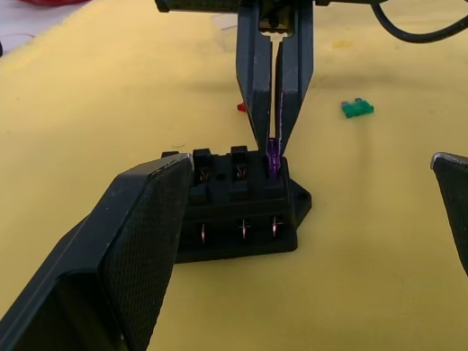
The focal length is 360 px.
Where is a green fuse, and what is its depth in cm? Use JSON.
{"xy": [360, 108], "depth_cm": 22.8}
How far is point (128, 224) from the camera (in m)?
0.06
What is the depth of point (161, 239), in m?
0.08
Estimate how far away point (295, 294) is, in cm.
14.1
